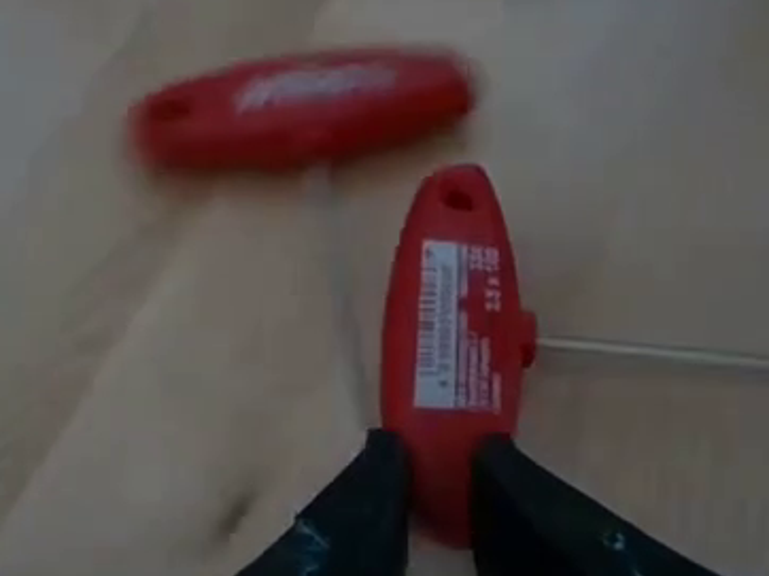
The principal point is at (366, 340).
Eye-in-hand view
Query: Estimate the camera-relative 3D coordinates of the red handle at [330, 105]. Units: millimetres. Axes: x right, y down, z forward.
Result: (-9, -52, 153)
